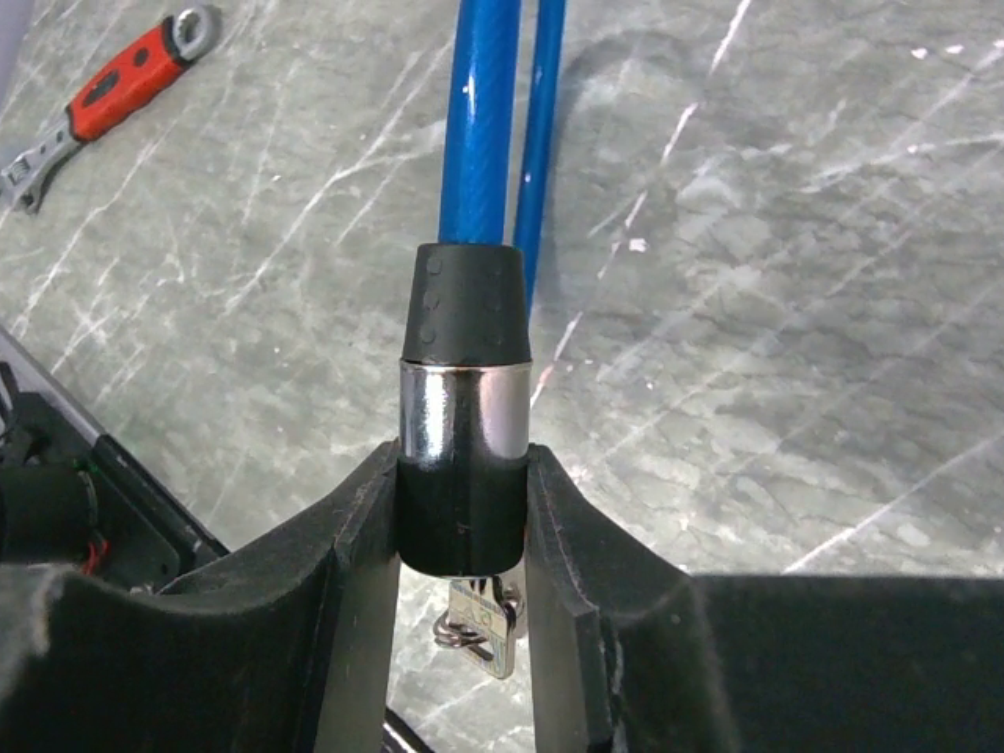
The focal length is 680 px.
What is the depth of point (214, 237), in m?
0.41
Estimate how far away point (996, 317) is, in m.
0.23
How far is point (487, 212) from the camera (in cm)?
12.3
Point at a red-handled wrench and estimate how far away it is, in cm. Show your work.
Position in the image: (152, 61)
Edges: (86, 85), (120, 122)
Size in pixels = √((120 - 86)² + (122 - 85)²) = 50 px
Real size ≈ 3.4 cm
Depth = focal length · real size / size in pixels = 680 · 3.4 / 50 = 46.2 cm
